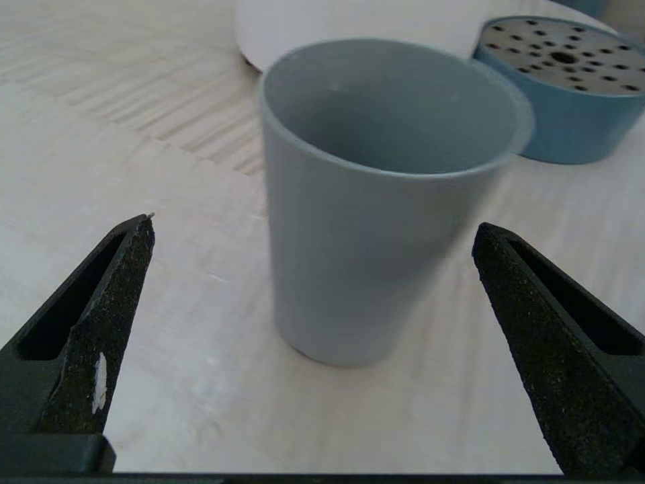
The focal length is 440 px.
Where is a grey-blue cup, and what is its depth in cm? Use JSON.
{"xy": [374, 202], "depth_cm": 11.5}
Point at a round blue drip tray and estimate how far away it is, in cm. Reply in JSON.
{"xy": [572, 88], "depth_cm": 27.9}
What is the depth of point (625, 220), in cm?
27.0
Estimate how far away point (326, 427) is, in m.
0.17
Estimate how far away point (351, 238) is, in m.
0.13
